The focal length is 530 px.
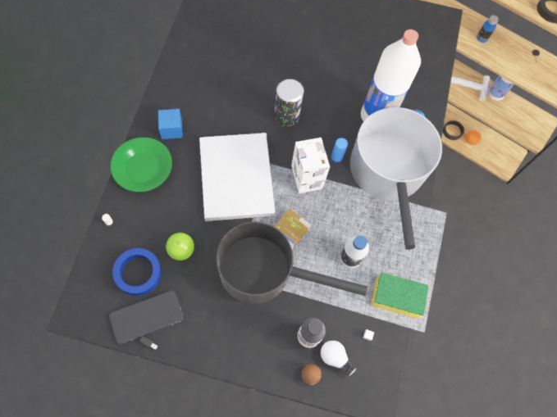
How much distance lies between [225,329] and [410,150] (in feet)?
2.165

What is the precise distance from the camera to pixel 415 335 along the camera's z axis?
6.968ft

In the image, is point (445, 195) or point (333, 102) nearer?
point (333, 102)

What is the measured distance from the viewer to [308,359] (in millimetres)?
1186

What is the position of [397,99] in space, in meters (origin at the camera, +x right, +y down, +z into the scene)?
(0.286, -0.262, 1.301)

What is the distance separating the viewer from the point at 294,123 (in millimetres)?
1403

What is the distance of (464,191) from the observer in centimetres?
238.0

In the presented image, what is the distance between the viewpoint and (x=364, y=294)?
1.127 m

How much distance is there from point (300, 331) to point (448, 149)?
160.1 centimetres

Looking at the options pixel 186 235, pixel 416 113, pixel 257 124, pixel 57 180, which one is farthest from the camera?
pixel 57 180

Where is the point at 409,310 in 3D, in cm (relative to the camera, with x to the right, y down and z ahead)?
(29.4, 23.0, 120.1)

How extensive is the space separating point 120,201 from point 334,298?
0.568 m

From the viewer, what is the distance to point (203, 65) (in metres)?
1.468

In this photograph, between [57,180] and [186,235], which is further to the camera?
[57,180]

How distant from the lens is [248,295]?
1138 mm

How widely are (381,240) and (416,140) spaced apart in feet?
0.934

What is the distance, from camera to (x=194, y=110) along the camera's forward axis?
55.64 inches
